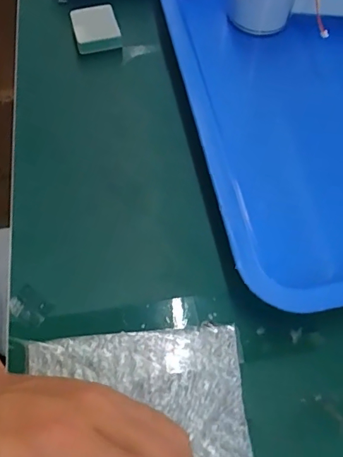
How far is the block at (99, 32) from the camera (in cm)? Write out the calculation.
Edge pixels: (91, 6), (101, 52)
Physical size ≈ 4.0 cm
Size in pixels = sqrt((101 - 91)^2 + (52 - 6)^2) = 47 px
Focal length ≈ 470 px
Distance from the camera = focal length * physical size / size in pixels = 470 * 4.0 / 47 = 40.0 cm
